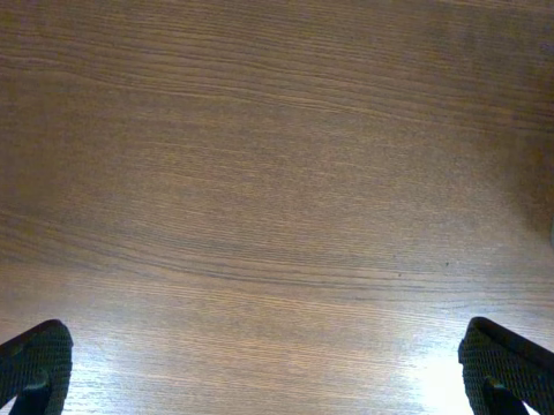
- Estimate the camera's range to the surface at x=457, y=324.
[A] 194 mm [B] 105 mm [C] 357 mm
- [C]
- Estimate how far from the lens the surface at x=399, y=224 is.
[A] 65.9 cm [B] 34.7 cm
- [B]
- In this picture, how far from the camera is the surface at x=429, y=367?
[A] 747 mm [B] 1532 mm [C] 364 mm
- [C]
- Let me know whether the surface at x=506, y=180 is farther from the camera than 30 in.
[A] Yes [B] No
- [B]
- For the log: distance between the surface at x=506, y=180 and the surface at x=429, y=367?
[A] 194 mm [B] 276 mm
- [A]
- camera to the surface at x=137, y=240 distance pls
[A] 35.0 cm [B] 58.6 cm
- [A]
